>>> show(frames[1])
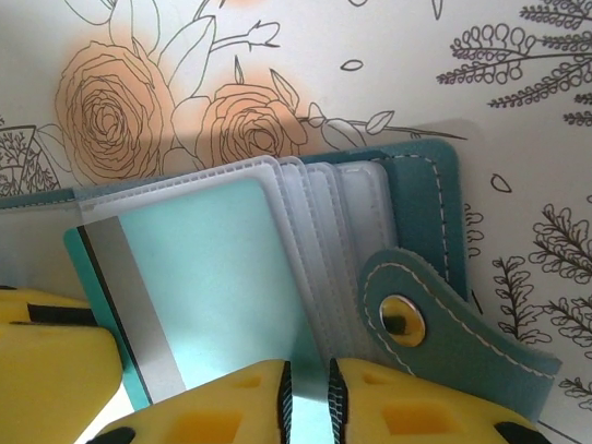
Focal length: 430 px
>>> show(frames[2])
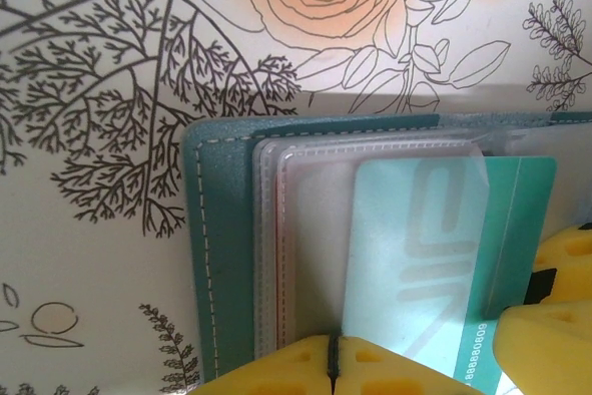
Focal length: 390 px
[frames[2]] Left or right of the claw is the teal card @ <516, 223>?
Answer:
right
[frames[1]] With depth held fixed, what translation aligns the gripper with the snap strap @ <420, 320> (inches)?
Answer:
0.7 inches to the right, then 0.9 inches up
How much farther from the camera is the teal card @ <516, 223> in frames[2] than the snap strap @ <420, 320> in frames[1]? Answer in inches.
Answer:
0.9 inches
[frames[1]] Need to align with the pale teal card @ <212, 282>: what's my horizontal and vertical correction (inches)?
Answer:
0.9 inches to the left, then 0.8 inches up
